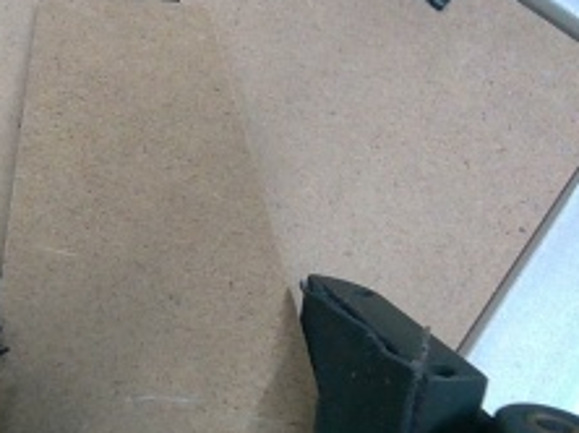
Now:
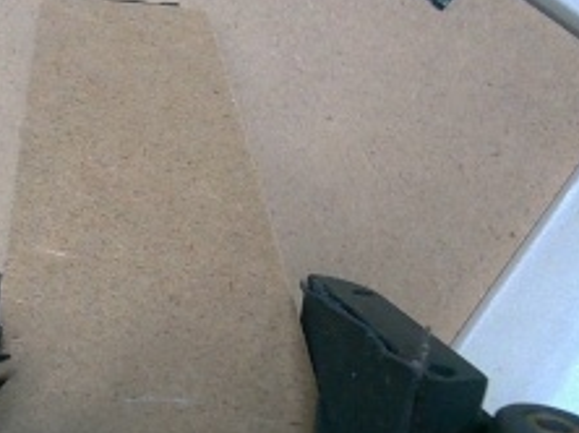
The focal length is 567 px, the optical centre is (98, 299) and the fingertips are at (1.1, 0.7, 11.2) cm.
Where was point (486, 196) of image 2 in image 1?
[494, 191]
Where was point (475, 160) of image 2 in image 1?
[481, 155]
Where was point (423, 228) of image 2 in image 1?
[432, 222]
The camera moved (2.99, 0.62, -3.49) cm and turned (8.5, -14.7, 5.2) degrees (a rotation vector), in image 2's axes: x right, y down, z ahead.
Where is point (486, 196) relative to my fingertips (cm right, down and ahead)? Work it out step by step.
In image 1: (494, 191)
Lens distortion: small
Without the rotation = (494, 191) rotated by (-8.5, 14.7, -5.2) degrees = (737, 209)
Parallax in x = 737 - 486 = 251 px
Pixels from centre = 737 - 98 = 639 px
Depth = (focal length · move right - pixels from centre · move ahead) / parallax = (567 · 2.99 - 639 · (-3.49)) / 251 = (1695.33 - (-2230.11)) / 251 = 3925.44 / 251 = 15.6 cm
Right of the camera ≈ 10.8 cm
Down from the camera ≈ -2.9 cm
Offset = (right, down, depth) - fingertips = (10.8, -2.9, 15.6) - (1.1, 0.7, 11.2) = (9.7, -3.6, 4.4) cm
Is that point where the fingertips would close? no
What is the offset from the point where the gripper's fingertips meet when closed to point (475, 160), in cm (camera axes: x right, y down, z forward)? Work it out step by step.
In image 1: (481, 155)
Lens distortion: small
Without the rotation = (481, 155) rotated by (-8.5, 14.7, -5.2) degrees = (707, 170)
Parallax in x = 707 - 475 = 232 px
Pixels from centre = 707 - 98 = 609 px
Depth = (focal length · move right - pixels from centre · move ahead) / parallax = (567 · 2.99 - 609 · (-3.49)) / 232 = (1695.33 - (-2125.41)) / 232 = 3820.74 / 232 = 16.5 cm
Right of the camera = (x - centre x) · depth / focal length = (475 - 98) · 16.5 / 567 = 11.0 cm
Down from the camera = (y - centre y) · depth / focal length = (160 - 299) · 16.5 / 567 = -4.0 cm
Offset = (right, down, depth) - fingertips = (11.0, -4.0, 16.5) - (1.1, 0.7, 11.2) = (9.9, -4.7, 5.3) cm
Is that point where the fingertips would close? no
